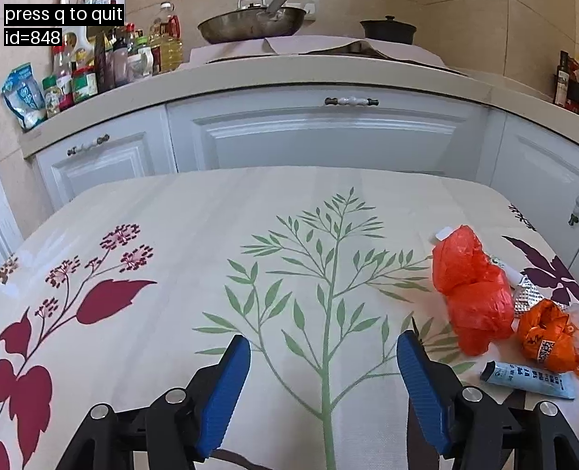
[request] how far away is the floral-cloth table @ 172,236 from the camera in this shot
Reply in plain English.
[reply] 27.8 cm, roughly.
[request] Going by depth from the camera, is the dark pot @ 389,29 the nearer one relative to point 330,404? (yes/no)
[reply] no
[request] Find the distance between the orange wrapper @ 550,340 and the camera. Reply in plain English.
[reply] The depth is 10.6 cm.
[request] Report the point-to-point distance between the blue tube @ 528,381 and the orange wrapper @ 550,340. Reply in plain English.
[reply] Estimated: 2.9 cm.
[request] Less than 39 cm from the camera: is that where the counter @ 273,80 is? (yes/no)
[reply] no
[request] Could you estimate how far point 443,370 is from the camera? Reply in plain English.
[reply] That's 7.7 cm.
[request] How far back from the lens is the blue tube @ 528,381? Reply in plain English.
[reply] The depth is 10.3 cm.
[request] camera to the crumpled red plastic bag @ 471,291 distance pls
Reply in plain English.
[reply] Roughly 13.8 cm.
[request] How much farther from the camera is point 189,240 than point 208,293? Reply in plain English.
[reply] By about 6.4 cm.
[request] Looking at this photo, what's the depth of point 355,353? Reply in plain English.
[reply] It's roughly 15.4 cm from the lens.
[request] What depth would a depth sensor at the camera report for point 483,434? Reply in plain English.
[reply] Estimated at 4.5 cm.
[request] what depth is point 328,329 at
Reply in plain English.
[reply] 17.1 cm or so.
